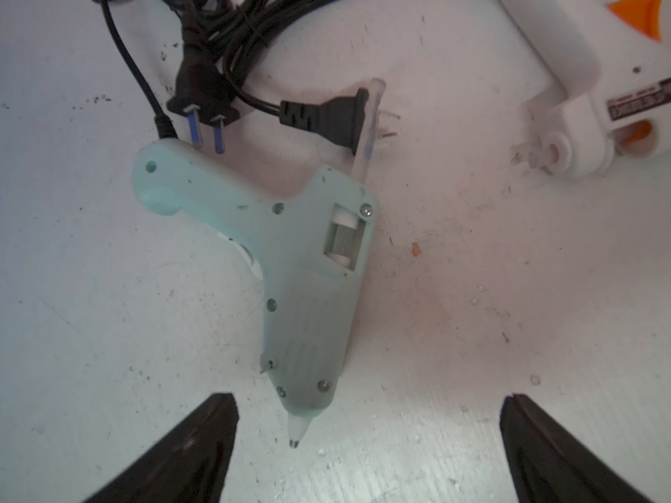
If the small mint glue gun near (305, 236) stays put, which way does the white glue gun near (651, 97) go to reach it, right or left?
left
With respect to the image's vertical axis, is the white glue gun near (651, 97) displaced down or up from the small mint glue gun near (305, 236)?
up
